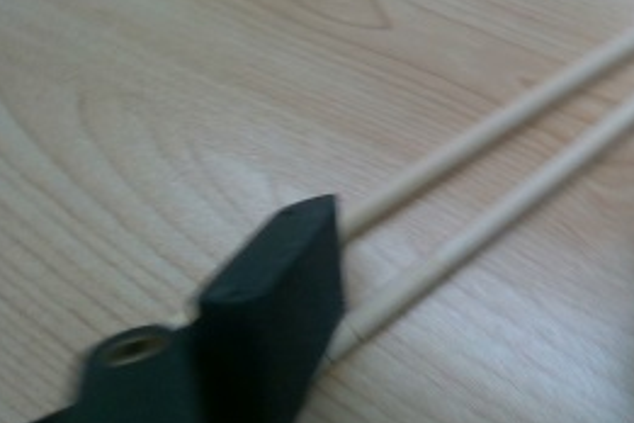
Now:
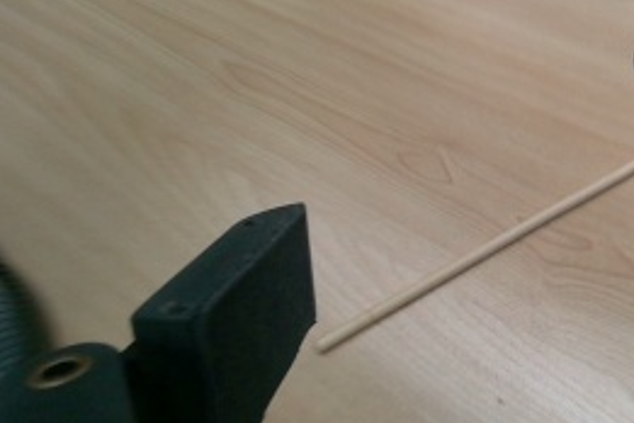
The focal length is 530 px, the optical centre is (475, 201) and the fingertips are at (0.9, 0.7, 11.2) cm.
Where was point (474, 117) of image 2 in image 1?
out of view
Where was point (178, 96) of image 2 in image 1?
out of view
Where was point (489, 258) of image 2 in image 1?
[477, 162]
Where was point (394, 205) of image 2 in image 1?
[277, 74]
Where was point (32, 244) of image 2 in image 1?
out of view
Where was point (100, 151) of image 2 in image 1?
out of view
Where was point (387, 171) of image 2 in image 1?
[263, 15]
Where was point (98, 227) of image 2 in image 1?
out of view
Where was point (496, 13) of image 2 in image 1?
out of view
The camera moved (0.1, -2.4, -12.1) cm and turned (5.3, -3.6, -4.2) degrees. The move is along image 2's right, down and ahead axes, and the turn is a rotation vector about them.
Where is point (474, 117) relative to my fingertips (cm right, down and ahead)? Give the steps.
In image 1: out of view, so can't triangulate
Depth by eye ≈ 27.9 cm
Right of the camera = (x - centre x) · depth / focal length = (474 - 475) · 27.9 / 530 = -0.1 cm
Down from the camera = (y - centre y) · depth / focal length = (117 - 201) · 27.9 / 530 = -4.4 cm
From the fingertips = (right, down, depth) - fingertips = (-0.1, -4.4, 27.9) - (0.9, 0.7, 11.2) = (-1.0, -5.1, 16.7) cm
Between the fingers? no
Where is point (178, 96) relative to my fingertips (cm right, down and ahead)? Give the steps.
In image 1: out of view, so can't triangulate
Depth by eye ≈ 28.8 cm
Right of the camera ≈ -16.3 cm
Down from the camera ≈ -5.8 cm
From the fingertips = (right, down, depth) - fingertips = (-16.3, -5.8, 28.8) - (0.9, 0.7, 11.2) = (-17.2, -6.5, 17.6) cm
Between the fingers? no
